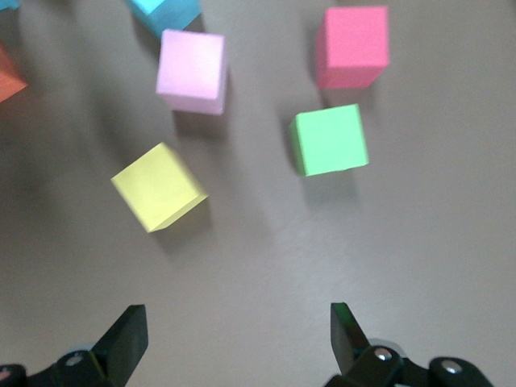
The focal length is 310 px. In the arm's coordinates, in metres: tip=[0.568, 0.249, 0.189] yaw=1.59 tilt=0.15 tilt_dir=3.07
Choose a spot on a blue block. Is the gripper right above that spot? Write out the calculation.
Blue block: pixel (160, 15)
Where the gripper would land: (246, 253)
Offset right in the picture ≈ -0.084 m
Offset up in the picture ≈ 0.249 m
Picture right, in the arm's axes = (cos(yaw), sin(yaw)) = (cos(1.59), sin(1.59)) = (-0.019, 1.000)
Picture up, in the arm's axes = (-sin(yaw), cos(yaw)) = (-1.000, -0.019)
Move = offset right × picture right + offset up × picture up = -0.084 × (-0.019, 1.000) + 0.249 × (-1.000, -0.019) = (-0.247, -0.089) m
New position = tip + move = (0.568, 0.249) + (-0.247, -0.089) = (0.321, 0.160) m
Length of the move = √((-0.247)² + (-0.089)²) = 0.263 m
Lined up (within 0.02 m)? 0.263 ≥ 0.02, so no
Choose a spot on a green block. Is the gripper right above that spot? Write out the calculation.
Green block: pixel (328, 141)
Where the gripper would land: (246, 253)
Offset right in the picture ≈ 0.082 m
Offset up in the picture ≈ 0.115 m
Picture right, in the arm's axes = (cos(yaw), sin(yaw)) = (cos(1.59), sin(1.59)) = (-0.019, 1.000)
Picture up, in the arm's axes = (-sin(yaw), cos(yaw)) = (-1.000, -0.019)
Move = offset right × picture right + offset up × picture up = 0.082 × (-0.019, 1.000) + 0.115 × (-1.000, -0.019) = (-0.117, 0.080) m
New position = tip + move = (0.568, 0.249) + (-0.117, 0.080) = (0.451, 0.329) m
Length of the move = √((-0.117)² + 0.080²) = 0.142 m
Lined up (within 0.02 m)? 0.142 ≥ 0.02, so no
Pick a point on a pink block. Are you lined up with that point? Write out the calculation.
Pink block: pixel (192, 72)
Where the gripper would land: (246, 253)
Offset right in the picture ≈ -0.049 m
Offset up in the picture ≈ 0.185 m
Picture right, in the arm's axes = (cos(yaw), sin(yaw)) = (cos(1.59), sin(1.59)) = (-0.019, 1.000)
Picture up, in the arm's axes = (-sin(yaw), cos(yaw)) = (-1.000, -0.019)
Move = offset right × picture right + offset up × picture up = -0.049 × (-0.019, 1.000) + 0.185 × (-1.000, -0.019) = (-0.184, -0.053) m
New position = tip + move = (0.568, 0.249) + (-0.184, -0.053) = (0.384, 0.196) m
Length of the move = √((-0.184)² + (-0.053)²) = 0.191 m
Lined up (within 0.02 m)? 0.191 ≥ 0.02, so no
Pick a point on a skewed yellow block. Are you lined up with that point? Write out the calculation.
Skewed yellow block: pixel (158, 187)
Where the gripper would land: (246, 253)
Offset right in the picture ≈ -0.083 m
Offset up in the picture ≈ 0.073 m
Picture right, in the arm's axes = (cos(yaw), sin(yaw)) = (cos(1.59), sin(1.59)) = (-0.019, 1.000)
Picture up, in the arm's axes = (-sin(yaw), cos(yaw)) = (-1.000, -0.019)
Move = offset right × picture right + offset up × picture up = -0.083 × (-0.019, 1.000) + 0.073 × (-1.000, -0.019) = (-0.071, -0.084) m
New position = tip + move = (0.568, 0.249) + (-0.071, -0.084) = (0.497, 0.165) m
Length of the move = √((-0.071)² + (-0.084)²) = 0.110 m
Lined up (within 0.02 m)? 0.110 ≥ 0.02, so no
